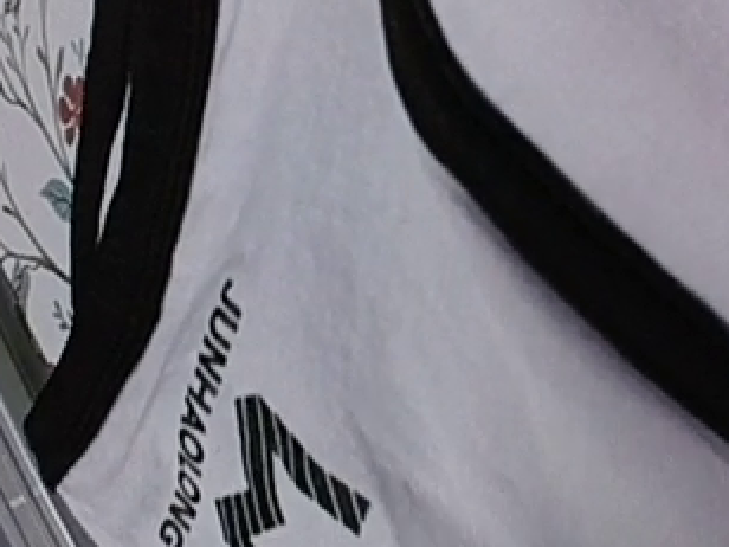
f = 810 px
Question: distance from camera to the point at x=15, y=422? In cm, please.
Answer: 23.3 centimetres

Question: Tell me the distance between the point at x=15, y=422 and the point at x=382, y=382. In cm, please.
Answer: 16.8 centimetres

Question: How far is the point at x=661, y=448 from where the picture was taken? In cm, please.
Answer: 8.1 centimetres

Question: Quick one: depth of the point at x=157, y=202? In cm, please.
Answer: 14.5 centimetres

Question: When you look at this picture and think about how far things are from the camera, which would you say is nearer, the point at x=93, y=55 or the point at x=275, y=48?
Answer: the point at x=275, y=48

